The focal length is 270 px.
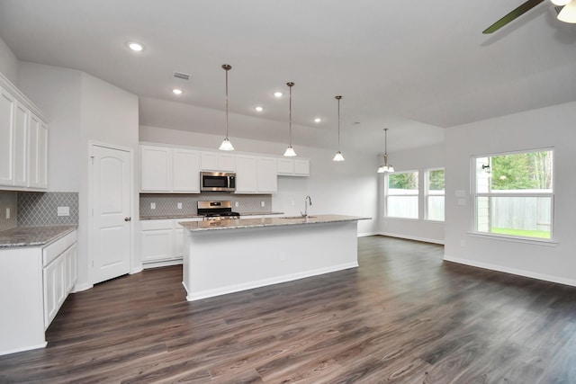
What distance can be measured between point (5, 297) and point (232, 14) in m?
3.05

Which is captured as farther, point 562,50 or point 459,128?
point 459,128

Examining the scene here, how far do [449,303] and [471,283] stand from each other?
1039 millimetres

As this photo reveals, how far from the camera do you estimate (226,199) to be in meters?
6.06

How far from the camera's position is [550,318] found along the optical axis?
9.32 ft

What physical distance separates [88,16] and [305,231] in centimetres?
357

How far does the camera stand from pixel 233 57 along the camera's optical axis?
3154 mm

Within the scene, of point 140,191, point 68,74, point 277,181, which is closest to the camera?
point 68,74

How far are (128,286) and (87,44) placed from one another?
3081 millimetres

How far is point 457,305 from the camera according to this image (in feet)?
10.4

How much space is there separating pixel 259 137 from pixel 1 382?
5.45m

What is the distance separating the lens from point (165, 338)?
2436 mm

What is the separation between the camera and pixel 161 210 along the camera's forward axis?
17.4 feet

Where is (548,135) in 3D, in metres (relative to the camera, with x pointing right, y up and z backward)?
(3.99, 0.87, -4.10)

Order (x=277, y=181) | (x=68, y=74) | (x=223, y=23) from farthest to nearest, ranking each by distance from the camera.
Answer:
(x=277, y=181) → (x=68, y=74) → (x=223, y=23)

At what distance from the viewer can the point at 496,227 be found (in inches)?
187

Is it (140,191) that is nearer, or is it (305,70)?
(305,70)

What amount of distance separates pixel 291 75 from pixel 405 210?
5.97 metres

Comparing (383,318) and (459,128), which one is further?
(459,128)

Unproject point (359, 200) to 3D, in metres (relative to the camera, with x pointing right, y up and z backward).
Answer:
(2.22, -0.25, -8.30)

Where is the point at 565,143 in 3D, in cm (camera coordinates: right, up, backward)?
(408, 71, -394)

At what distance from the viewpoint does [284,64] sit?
3.31 metres

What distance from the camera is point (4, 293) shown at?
2170mm
